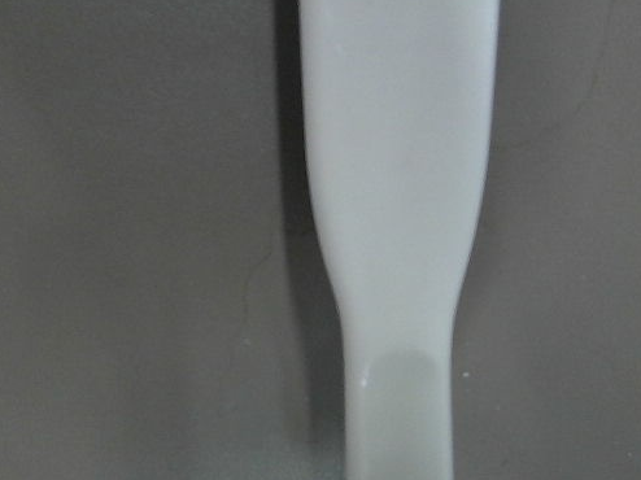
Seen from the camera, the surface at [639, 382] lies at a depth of 0.201 m.
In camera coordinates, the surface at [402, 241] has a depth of 0.136 m.
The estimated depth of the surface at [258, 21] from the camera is 0.165 m.
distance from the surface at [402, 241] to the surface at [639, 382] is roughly 0.122 m
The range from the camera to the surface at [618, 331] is 0.196 m.
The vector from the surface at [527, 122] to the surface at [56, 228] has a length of 0.140 m.
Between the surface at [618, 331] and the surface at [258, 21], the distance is 0.150 m.
